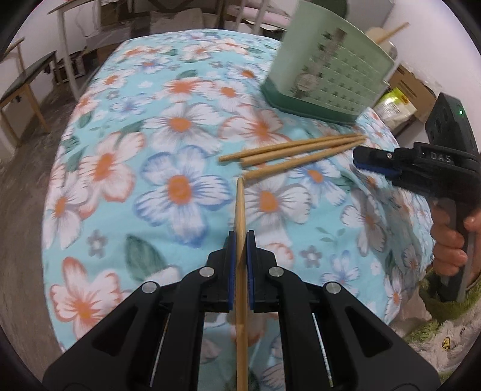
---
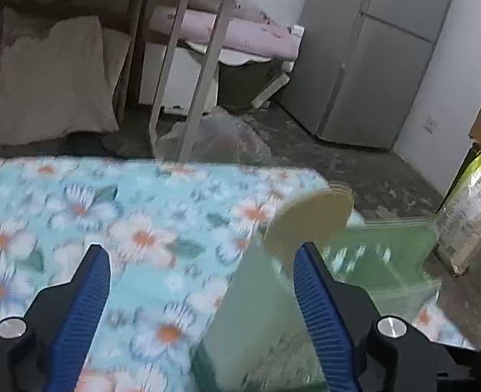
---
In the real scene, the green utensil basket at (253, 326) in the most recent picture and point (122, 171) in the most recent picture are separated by 27.4 cm, point to point.
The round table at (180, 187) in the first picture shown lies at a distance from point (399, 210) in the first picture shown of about 27.4 cm.
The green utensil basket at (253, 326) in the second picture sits 23.3 cm from the camera.
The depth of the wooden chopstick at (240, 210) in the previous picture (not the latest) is 12.4 cm.
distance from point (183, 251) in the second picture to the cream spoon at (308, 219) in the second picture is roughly 18.6 cm
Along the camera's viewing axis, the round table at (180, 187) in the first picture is 12.2 cm out.
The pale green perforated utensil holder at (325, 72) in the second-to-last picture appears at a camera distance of 16.2 cm.
